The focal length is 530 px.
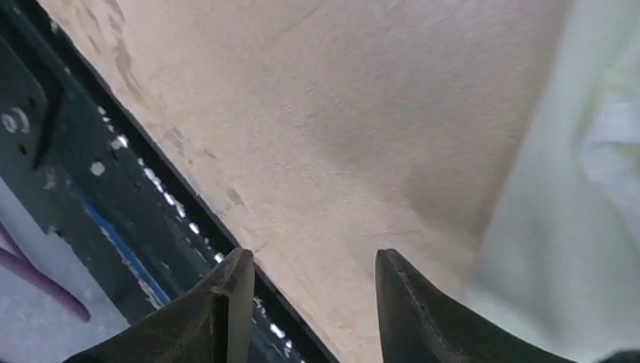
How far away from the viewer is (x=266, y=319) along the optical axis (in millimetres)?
229

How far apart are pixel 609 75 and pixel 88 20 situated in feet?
0.651

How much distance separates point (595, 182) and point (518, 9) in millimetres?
45

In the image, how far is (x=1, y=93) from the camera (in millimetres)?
274

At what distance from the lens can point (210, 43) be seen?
0.187 m

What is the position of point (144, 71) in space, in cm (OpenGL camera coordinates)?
(-7.1, 4.4, -21.6)

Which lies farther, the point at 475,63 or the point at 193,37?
the point at 193,37

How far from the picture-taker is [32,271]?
34.7cm

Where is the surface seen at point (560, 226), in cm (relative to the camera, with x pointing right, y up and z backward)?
(6.2, -1.2, -13.6)

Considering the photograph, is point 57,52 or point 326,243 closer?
point 326,243

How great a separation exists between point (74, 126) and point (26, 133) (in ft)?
0.111

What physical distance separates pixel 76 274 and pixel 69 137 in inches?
3.96

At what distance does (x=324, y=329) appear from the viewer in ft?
0.697

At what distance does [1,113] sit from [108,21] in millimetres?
110

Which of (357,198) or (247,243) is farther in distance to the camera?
(247,243)

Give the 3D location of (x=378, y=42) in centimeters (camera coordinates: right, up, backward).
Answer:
(1.6, 3.8, -14.7)

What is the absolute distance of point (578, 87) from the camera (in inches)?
4.77

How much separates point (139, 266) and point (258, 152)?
0.398ft

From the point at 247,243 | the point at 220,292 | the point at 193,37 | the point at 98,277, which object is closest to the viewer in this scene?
the point at 220,292

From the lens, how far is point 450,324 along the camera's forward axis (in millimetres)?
89

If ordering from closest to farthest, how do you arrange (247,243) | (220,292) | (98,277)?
1. (220,292)
2. (247,243)
3. (98,277)

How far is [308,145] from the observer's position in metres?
0.178

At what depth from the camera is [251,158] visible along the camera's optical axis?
0.648ft
